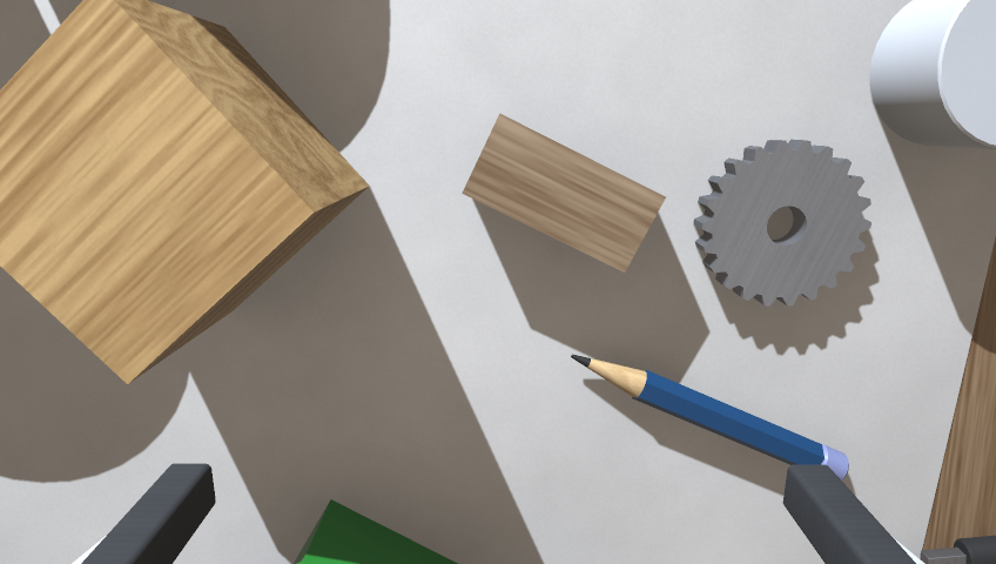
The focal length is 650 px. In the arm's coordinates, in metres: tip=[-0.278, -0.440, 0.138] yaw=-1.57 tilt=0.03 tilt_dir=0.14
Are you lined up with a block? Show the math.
Block: at (563, 193)
Where the gripper would land: (500, 319)
Error right in the image: about 0.017 m
Error up in the image: about 0.040 m
Image right, in the arm's axes = (cos(yaw), sin(yaw)) = (cos(-1.57), sin(-1.57)) = (0.001, -1.000)
Image up, in the arm's axes = (-sin(yaw), cos(yaw)) = (1.000, 0.001)
Move = error right * image right + error up * image up = 0.017 * (0.001, -1.000) + 0.040 * (1.000, 0.001) = (0.040, -0.017) m
Goal = tip + move = (-0.278, -0.440) + (0.040, -0.017) = (-0.238, -0.457) m
Distance to move = sqrt(0.040^2 + (-0.017)^2) = 0.043 m
Lined up (within 0.02 m)? 0.043 >= 0.02, so no
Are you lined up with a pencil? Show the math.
Pencil: at (718, 416)
Where the gripper would land: (500, 319)
Error right in the image: about 0.065 m
Error up in the image: about -0.027 m
Image right, in the arm's axes = (cos(yaw), sin(yaw)) = (cos(-1.57), sin(-1.57)) = (0.001, -1.000)
Image up, in the arm's axes = (-sin(yaw), cos(yaw)) = (1.000, 0.001)
Move = error right * image right + error up * image up = 0.065 * (0.001, -1.000) + (-0.027) * (1.000, 0.001) = (-0.027, -0.065) m
Goal = tip + move = (-0.278, -0.440) + (-0.027, -0.065) = (-0.305, -0.505) m
Distance to move = sqrt((-0.027)^2 + (-0.065)^2) = 0.070 m
Lined up (within 0.02 m)? 0.070 >= 0.02, so no
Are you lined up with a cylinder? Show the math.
Cylinder: at (939, 73)
Where the gripper would land: (500, 319)
Error right in the image: about 0.102 m
Error up in the image: about 0.069 m
Image right, in the arm's axes = (cos(yaw), sin(yaw)) = (cos(-1.57), sin(-1.57)) = (0.001, -1.000)
Image up, in the arm's axes = (-sin(yaw), cos(yaw)) = (1.000, 0.001)
Move = error right * image right + error up * image up = 0.102 * (0.001, -1.000) + 0.069 * (1.000, 0.001) = (0.069, -0.102) m
Goal = tip + move = (-0.278, -0.440) + (0.069, -0.102) = (-0.209, -0.542) m
Distance to move = sqrt(0.069^2 + (-0.102)^2) = 0.123 m
Lined up (within 0.02 m)? 0.123 >= 0.02, so no
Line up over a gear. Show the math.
Gear: at (812, 230)
Where the gripper would land: (500, 319)
Error right in the image: about 0.087 m
Error up in the image: about 0.029 m
Image right, in the arm's axes = (cos(yaw), sin(yaw)) = (cos(-1.57), sin(-1.57)) = (0.001, -1.000)
Image up, in the arm's axes = (-sin(yaw), cos(yaw)) = (1.000, 0.001)
Move = error right * image right + error up * image up = 0.087 * (0.001, -1.000) + 0.029 * (1.000, 0.001) = (0.029, -0.087) m
Goal = tip + move = (-0.278, -0.440) + (0.029, -0.087) = (-0.249, -0.527) m
Distance to move = sqrt(0.029^2 + (-0.087)^2) = 0.092 m
Lined up already (within 0.02 m)? 0.092 >= 0.02, so no
